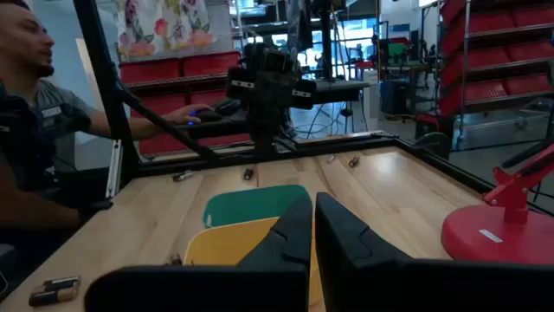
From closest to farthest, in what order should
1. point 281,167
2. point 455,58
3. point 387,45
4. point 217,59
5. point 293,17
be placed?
1. point 281,167
2. point 293,17
3. point 217,59
4. point 455,58
5. point 387,45

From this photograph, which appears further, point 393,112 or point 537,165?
point 393,112

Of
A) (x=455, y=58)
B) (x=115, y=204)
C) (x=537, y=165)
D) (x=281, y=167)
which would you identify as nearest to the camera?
(x=537, y=165)

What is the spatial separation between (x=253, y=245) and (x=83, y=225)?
0.377m

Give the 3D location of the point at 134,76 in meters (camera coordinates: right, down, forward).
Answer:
(-1.260, -0.702, 2.433)

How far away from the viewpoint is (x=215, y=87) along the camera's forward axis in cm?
256.6

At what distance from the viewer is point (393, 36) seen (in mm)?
4699

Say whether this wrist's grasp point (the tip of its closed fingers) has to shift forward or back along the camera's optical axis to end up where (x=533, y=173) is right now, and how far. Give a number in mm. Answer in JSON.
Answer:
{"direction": "forward", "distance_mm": 214}

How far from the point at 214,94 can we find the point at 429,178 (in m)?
2.286

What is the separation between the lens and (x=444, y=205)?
0.465 metres

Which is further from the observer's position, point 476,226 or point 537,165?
point 476,226

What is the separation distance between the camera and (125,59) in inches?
94.40

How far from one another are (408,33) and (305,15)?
440.6 cm

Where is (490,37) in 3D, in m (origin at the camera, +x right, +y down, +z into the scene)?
(2.123, -1.205, 2.805)

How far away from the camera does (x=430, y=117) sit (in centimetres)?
313.0

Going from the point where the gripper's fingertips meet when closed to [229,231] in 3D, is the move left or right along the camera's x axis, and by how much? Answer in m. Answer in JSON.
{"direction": "left", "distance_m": 0.073}

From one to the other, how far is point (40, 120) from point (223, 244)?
69.2 cm

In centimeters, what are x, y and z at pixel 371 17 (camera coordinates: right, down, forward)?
(158.3, -239.4, 480.0)

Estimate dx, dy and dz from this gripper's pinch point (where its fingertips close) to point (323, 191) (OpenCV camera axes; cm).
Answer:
(7.7, 4.9, 45.4)

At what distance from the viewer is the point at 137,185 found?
69.9 centimetres

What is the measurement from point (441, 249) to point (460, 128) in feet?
10.373

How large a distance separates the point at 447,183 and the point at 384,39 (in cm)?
483.2

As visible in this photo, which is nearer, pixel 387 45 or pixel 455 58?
pixel 455 58

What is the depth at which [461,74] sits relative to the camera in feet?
9.412

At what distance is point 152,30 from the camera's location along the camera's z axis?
2289 millimetres

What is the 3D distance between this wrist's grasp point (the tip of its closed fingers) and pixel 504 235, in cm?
35.3

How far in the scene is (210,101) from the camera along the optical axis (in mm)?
2586
